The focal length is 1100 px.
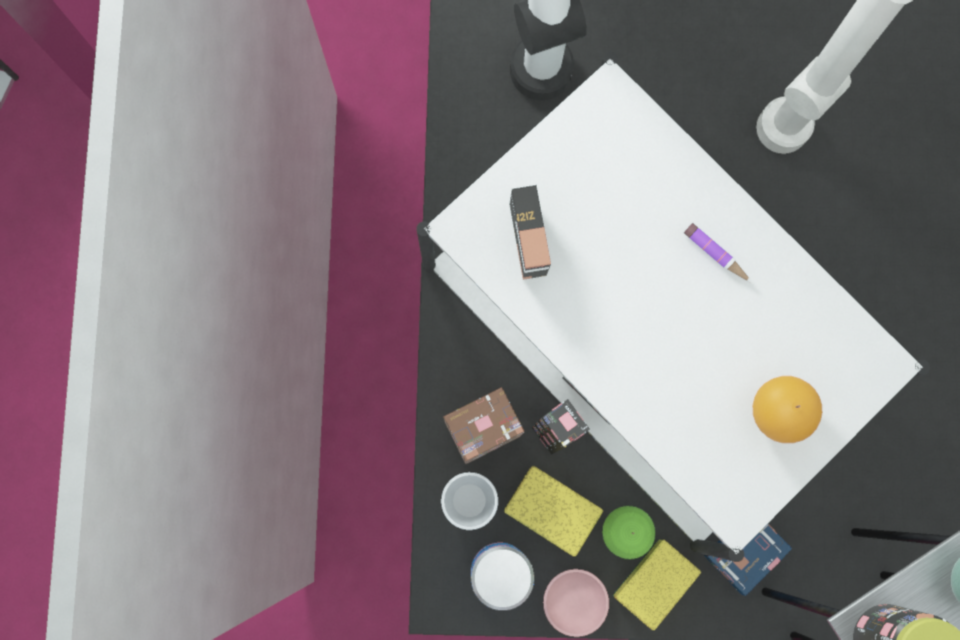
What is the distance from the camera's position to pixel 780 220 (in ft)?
4.859

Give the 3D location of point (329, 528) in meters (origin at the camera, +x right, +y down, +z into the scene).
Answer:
(-0.317, 0.440, 2.311)

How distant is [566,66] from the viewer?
1.475 meters

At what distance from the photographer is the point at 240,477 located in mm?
1518

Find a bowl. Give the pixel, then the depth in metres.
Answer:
(576,603), 1.393 metres

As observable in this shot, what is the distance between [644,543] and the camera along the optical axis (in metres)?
1.357

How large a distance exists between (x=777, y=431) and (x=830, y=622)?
20.0cm

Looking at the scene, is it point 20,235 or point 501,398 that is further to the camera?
point 20,235

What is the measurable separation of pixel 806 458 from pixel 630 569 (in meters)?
0.301

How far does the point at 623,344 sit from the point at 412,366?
1173 millimetres

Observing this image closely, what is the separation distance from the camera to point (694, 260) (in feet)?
4.116

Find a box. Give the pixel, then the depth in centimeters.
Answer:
(529, 232), 118.9 centimeters

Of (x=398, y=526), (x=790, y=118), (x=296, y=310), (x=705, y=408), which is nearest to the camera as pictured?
(x=705, y=408)

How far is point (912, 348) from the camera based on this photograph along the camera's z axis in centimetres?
145.6

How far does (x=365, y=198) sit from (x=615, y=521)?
1255 millimetres

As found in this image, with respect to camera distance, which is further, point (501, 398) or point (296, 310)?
point (296, 310)

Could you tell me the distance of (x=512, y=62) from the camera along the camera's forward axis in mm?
1476

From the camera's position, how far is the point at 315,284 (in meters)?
2.200

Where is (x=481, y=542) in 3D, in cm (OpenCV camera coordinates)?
(0.2, 28.6, 140.8)
